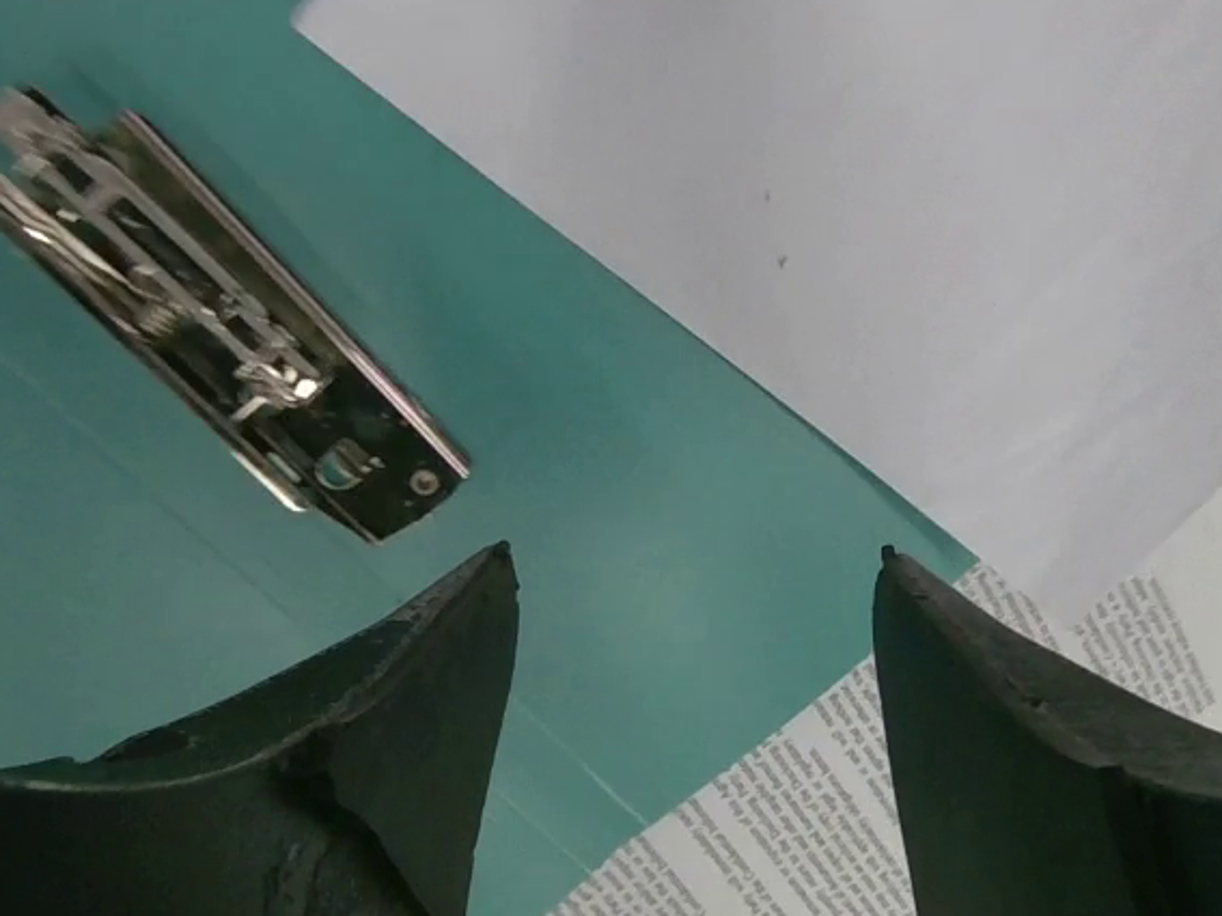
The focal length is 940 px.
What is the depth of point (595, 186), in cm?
20.3
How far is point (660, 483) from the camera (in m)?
0.224
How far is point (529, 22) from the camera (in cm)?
19.1
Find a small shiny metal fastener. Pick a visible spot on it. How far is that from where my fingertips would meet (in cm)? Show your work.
Where the fingertips would meet: at (693, 571), depth ≈ 14.9 cm
Small shiny metal fastener: at (110, 210), depth ≈ 17.5 cm
Forward = object depth - fingertip depth = 17.5 - 14.9 = 2.6 cm
Right of the fingertips ≈ -11.1 cm
Down from the fingertips ≈ -6.5 cm
Total distance = √(forward² + right² + down²) = √(2.6² + (-11.1)² + (-6.5)²) = 13.1 cm
